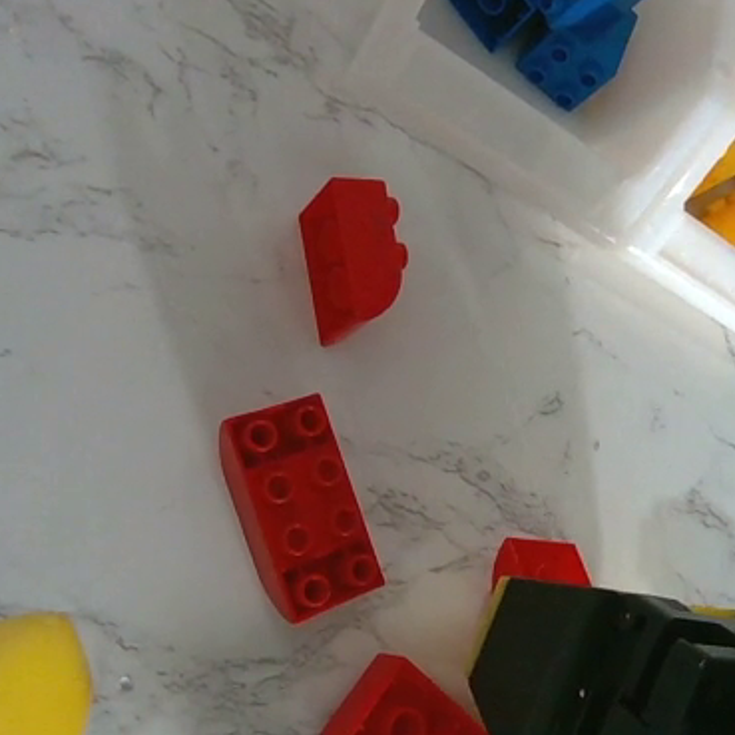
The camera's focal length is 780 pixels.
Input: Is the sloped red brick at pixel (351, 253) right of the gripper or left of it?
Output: left
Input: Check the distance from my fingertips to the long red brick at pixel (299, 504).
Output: about 14.7 centimeters
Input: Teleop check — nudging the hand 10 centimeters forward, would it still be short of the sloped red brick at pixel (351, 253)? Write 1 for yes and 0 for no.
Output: 1
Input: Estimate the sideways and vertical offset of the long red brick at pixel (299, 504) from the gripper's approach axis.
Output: left 5.4 centimeters, then down 6.5 centimeters
